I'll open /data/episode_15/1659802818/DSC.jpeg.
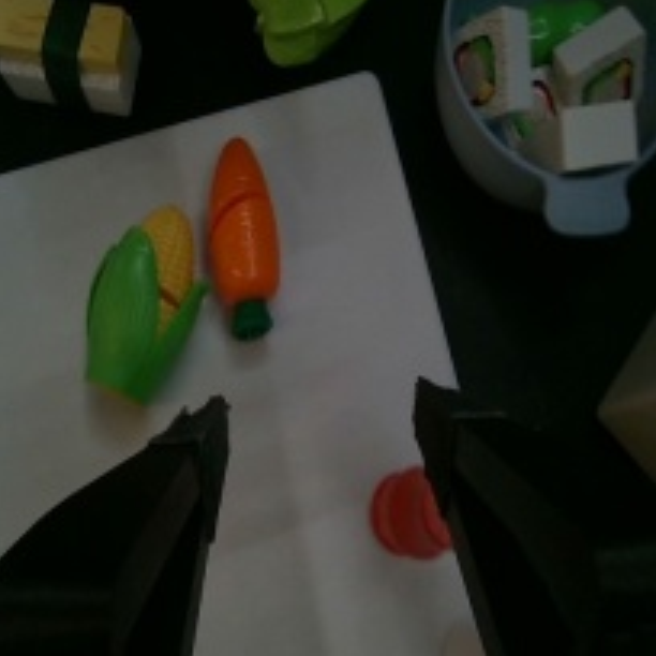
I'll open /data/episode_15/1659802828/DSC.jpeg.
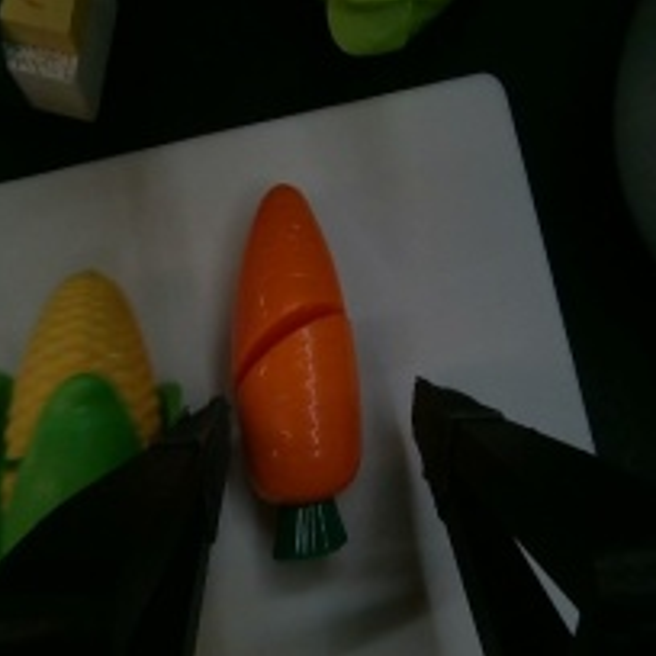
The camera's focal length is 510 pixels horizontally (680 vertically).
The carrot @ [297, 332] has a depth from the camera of 5.1 in.
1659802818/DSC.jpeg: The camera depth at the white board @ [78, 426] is 9.6 in.
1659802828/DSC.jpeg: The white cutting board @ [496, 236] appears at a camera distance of 7.0 in.
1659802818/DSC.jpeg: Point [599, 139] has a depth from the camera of 9.8 in.
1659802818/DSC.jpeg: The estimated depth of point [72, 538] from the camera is 3.0 in.
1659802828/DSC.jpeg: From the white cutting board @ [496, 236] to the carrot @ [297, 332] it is 3.3 in.
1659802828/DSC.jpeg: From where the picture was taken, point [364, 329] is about 6.5 in away.
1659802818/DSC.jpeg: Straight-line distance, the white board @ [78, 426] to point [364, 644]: 6.3 in.
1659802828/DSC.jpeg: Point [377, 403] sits 6.3 in from the camera.
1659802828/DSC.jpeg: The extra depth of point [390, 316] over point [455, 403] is 1.5 in.
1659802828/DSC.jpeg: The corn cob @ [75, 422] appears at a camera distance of 4.4 in.
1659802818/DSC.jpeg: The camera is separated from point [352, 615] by 9.3 in.
